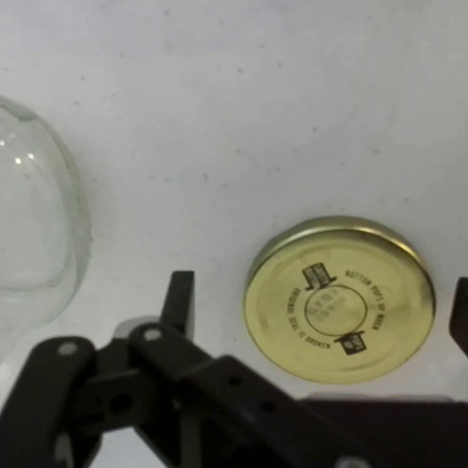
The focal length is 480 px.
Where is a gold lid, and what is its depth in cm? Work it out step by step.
Location: (338, 294)
Edges: (245, 299), (434, 299)
Size in the image = 434 - 245 = 189 px
Actual size ~ 6.5 cm
Distance = focal length * actual size / size in the image = 480 * 6.5 / 189 = 16.5 cm
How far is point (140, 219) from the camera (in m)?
0.172
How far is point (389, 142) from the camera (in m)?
0.150
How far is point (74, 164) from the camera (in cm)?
16.5
